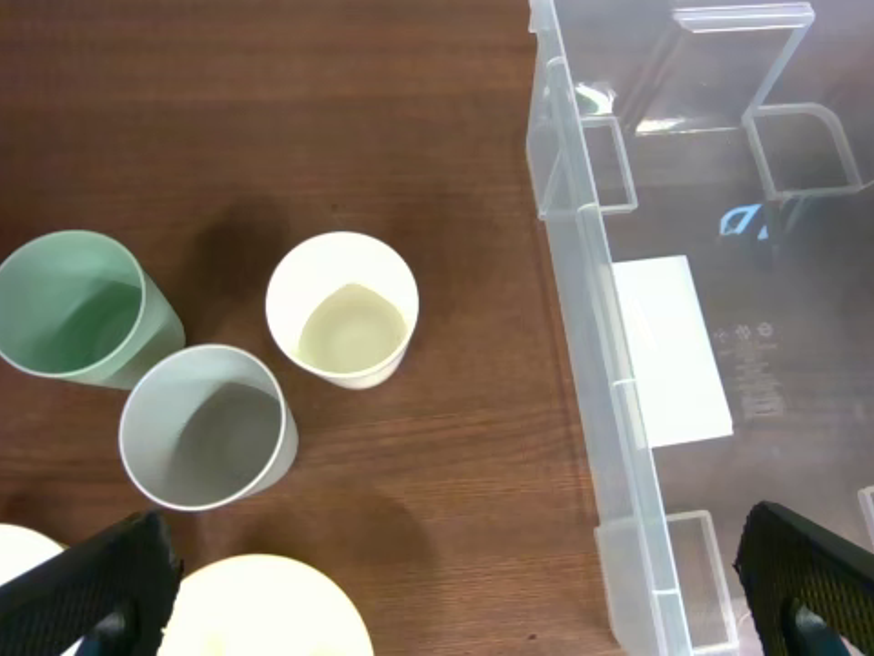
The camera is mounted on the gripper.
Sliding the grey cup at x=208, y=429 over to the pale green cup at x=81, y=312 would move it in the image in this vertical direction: up.
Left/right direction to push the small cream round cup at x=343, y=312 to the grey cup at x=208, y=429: left.
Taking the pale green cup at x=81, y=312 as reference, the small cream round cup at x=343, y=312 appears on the right side in the photo.
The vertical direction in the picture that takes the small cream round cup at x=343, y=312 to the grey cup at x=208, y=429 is down.
